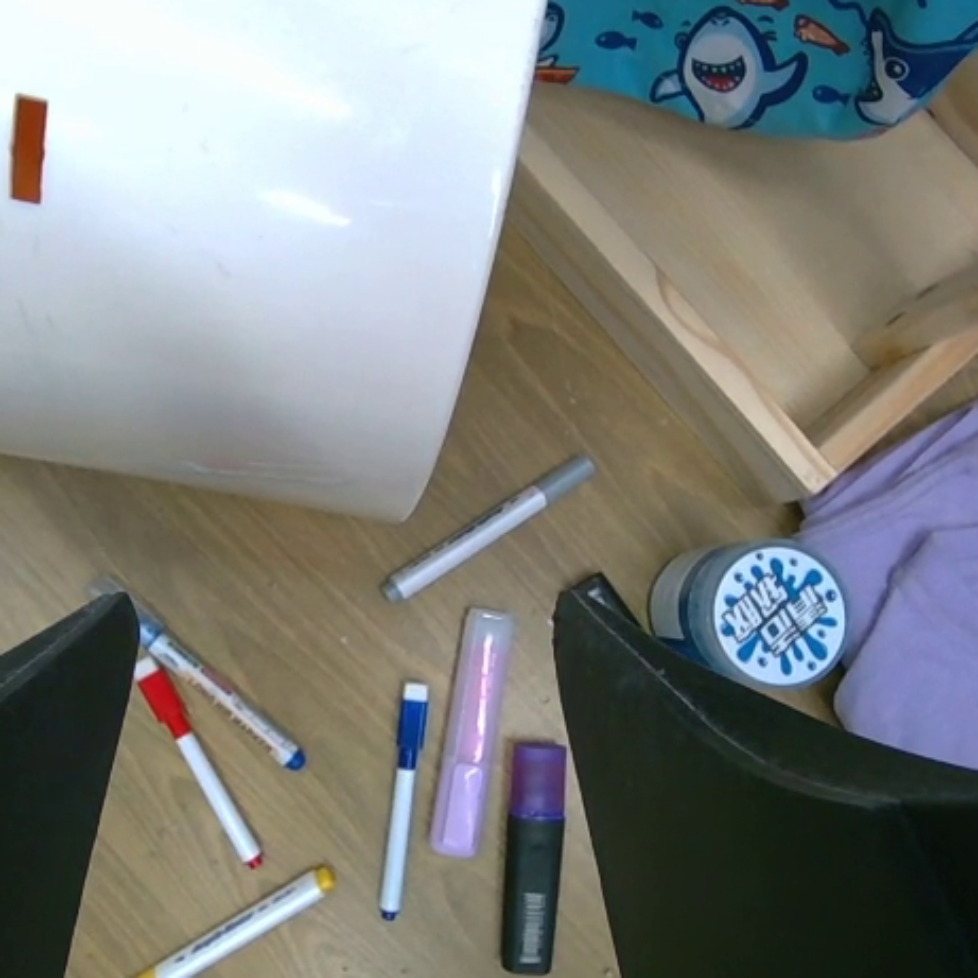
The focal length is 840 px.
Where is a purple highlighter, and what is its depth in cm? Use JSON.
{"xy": [489, 631], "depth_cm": 40.5}
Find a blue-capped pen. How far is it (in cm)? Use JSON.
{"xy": [414, 694], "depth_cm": 40.1}
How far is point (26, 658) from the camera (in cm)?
11.1
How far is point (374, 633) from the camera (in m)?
0.414
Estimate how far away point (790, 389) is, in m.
0.431
